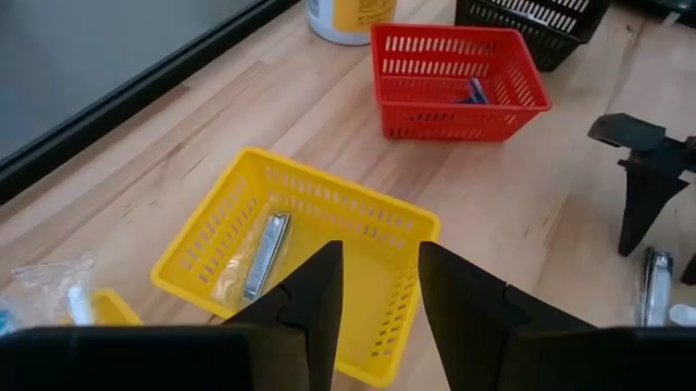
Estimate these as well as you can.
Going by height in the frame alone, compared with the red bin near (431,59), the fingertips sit lower.
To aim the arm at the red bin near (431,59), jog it 7 cm to the right and 7 cm up.
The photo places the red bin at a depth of 37 cm.
